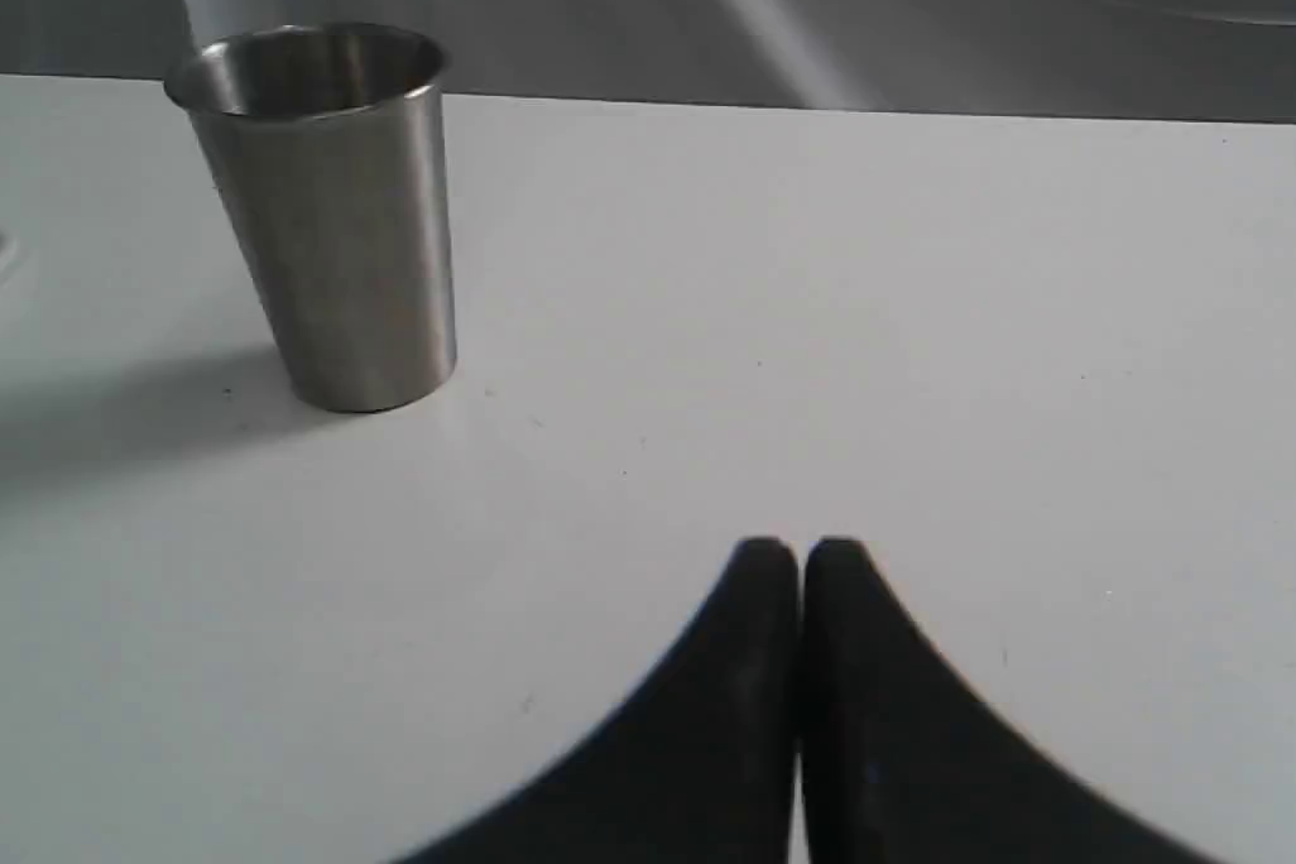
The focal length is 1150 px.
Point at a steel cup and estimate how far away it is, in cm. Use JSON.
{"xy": [327, 212], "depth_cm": 38.0}
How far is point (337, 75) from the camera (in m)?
0.43
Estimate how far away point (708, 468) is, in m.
0.42
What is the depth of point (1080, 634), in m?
0.35
